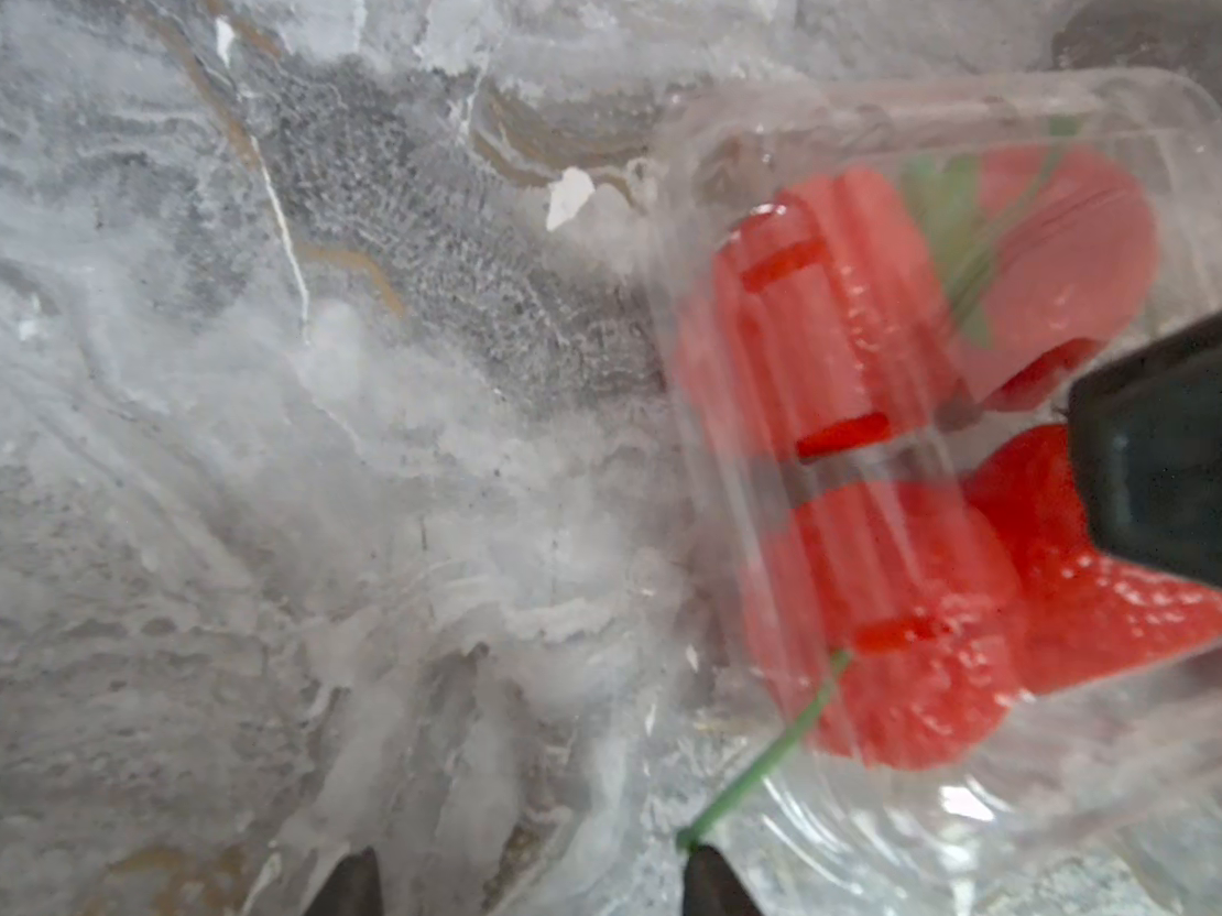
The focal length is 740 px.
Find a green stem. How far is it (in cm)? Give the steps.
Location: (779, 747)
Edge pixels: (681, 851), (851, 658)
Apparent size = sqrt((851 - 681)^2 + (851 - 658)^2) = 257 px
Actual size ≈ 4.1 cm
Depth = focal length * actual size / apparent size = 740 * 4.1 / 257 = 11.8 cm
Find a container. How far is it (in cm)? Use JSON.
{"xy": [912, 247], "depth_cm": 10.8}
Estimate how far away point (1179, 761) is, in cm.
14.6
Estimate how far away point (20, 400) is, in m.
0.10
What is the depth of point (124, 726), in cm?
10.2
